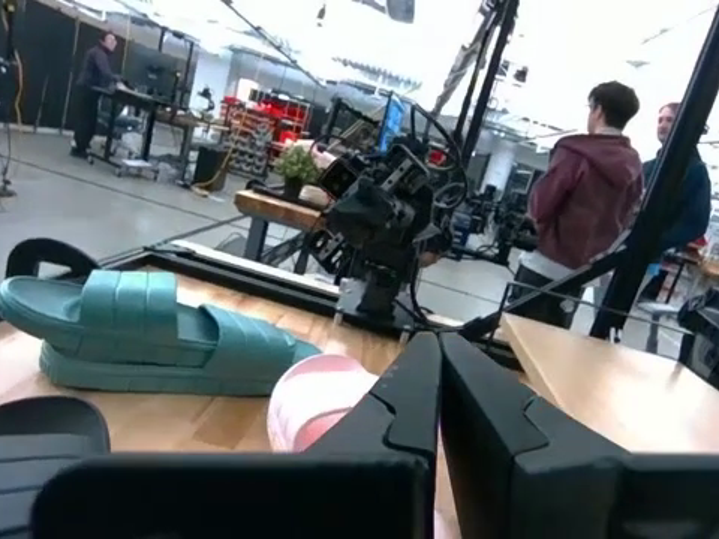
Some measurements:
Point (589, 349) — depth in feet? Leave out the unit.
1.4
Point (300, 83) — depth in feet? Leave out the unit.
17.9
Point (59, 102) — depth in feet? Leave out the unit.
17.5
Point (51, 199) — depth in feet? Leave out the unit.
14.4
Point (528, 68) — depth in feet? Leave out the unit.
15.5
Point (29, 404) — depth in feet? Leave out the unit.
0.9
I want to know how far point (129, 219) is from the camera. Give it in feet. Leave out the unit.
14.4
